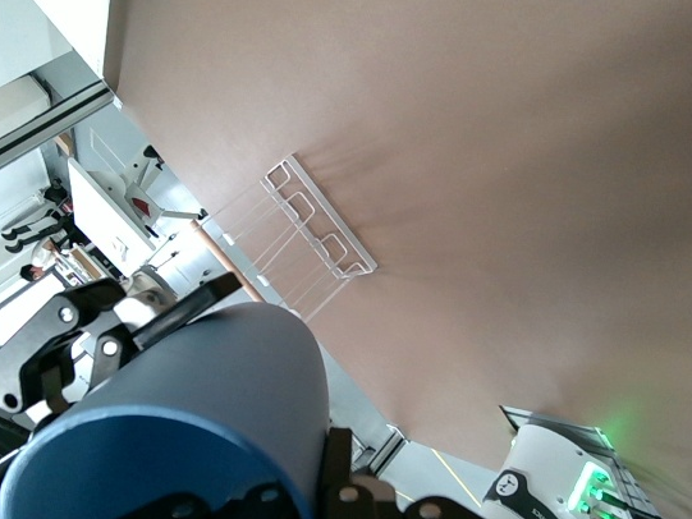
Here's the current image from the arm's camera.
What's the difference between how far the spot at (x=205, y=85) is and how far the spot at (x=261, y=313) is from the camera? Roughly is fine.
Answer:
0.63 m
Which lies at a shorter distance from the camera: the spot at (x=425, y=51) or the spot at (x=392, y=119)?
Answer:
the spot at (x=425, y=51)
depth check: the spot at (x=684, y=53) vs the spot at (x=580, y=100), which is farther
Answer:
the spot at (x=580, y=100)
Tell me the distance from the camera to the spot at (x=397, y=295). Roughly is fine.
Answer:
0.85 m
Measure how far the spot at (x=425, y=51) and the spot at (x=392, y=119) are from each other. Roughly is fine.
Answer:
0.10 m
